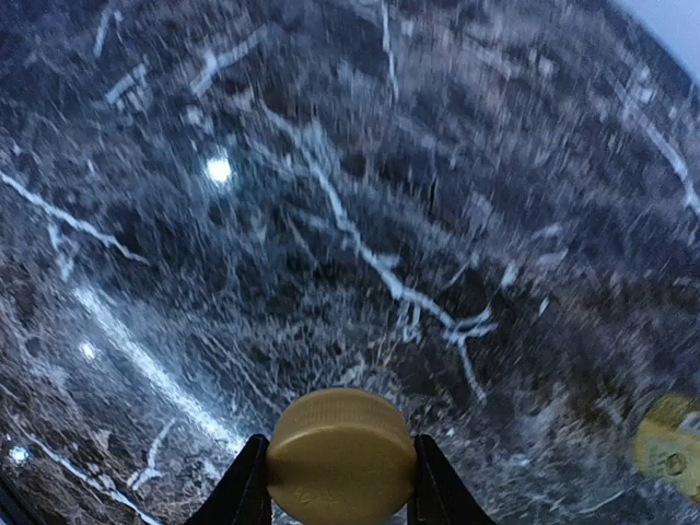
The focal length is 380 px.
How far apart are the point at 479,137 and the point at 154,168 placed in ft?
0.684

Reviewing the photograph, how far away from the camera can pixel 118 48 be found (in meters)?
0.225

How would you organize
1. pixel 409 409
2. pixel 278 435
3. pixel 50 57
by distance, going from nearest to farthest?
pixel 278 435
pixel 409 409
pixel 50 57

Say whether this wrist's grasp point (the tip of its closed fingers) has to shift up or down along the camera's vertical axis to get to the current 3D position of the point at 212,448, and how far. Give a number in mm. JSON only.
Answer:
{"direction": "down", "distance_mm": 60}

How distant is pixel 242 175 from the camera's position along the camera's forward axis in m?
0.215

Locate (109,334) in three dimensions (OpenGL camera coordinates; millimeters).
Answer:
(-146, -45, -205)

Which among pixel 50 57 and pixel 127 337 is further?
pixel 50 57

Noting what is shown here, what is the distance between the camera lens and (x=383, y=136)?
0.715 feet

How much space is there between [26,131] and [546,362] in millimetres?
421

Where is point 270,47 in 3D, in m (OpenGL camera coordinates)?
(-0.047, 0.147, -0.224)

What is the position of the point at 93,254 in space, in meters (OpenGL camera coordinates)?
(-0.161, 0.006, -0.210)

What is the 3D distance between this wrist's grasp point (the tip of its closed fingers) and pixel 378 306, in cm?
12.0

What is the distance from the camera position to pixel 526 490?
0.198m

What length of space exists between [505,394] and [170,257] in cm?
22.0

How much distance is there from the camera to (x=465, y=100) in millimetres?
221

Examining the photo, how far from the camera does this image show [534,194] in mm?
216

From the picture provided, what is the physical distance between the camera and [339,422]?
0.078 metres

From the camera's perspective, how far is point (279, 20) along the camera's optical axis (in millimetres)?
226

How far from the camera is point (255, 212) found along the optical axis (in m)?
0.213

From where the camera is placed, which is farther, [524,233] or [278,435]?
[524,233]

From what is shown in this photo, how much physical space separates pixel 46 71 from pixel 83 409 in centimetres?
27.6

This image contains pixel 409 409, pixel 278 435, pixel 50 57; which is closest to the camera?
pixel 278 435

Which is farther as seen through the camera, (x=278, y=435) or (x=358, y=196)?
(x=358, y=196)

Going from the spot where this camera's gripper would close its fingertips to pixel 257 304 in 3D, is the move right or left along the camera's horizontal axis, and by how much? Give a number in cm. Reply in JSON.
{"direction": "left", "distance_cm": 4.7}

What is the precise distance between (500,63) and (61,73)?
1.132ft

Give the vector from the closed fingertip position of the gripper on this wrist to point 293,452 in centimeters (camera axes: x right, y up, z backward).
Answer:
(-1.1, 0.9, 1.5)

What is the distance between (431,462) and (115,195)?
0.235m
